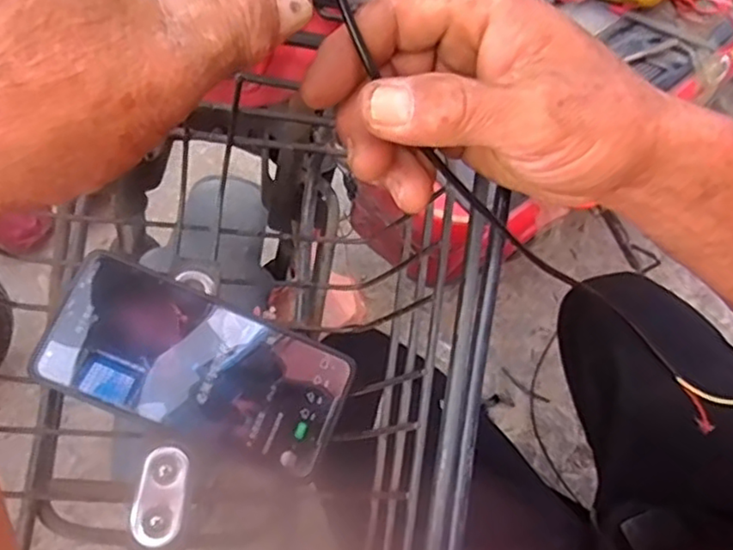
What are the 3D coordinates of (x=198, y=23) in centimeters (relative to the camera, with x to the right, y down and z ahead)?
(-4.2, -6.3, 16.3)

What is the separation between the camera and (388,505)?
0.319m

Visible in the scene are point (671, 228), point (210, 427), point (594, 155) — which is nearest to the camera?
point (594, 155)

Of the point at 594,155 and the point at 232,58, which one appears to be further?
the point at 594,155

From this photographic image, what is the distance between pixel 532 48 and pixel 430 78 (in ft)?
0.136

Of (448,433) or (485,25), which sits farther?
(448,433)

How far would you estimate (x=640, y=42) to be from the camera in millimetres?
771

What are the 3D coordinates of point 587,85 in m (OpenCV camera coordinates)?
(0.076, -0.065, 0.223)

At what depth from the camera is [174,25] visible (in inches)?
6.23

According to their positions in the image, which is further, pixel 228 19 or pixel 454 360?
pixel 454 360

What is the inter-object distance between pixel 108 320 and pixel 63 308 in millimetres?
24

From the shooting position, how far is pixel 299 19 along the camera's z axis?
7.61 inches

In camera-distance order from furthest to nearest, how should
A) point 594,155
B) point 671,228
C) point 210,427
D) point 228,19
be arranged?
point 210,427, point 671,228, point 594,155, point 228,19

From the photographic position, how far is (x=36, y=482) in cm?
33.7

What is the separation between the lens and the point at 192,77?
16.0cm

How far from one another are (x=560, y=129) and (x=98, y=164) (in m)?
0.147

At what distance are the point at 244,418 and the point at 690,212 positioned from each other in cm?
24.3

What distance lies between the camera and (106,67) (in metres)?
0.142

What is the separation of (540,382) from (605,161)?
77.1 centimetres

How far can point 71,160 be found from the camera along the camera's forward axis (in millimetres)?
143

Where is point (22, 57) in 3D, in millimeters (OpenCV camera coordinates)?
(-69, -44, 131)

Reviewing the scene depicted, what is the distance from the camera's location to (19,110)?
0.131 m

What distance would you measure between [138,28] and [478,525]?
0.443m
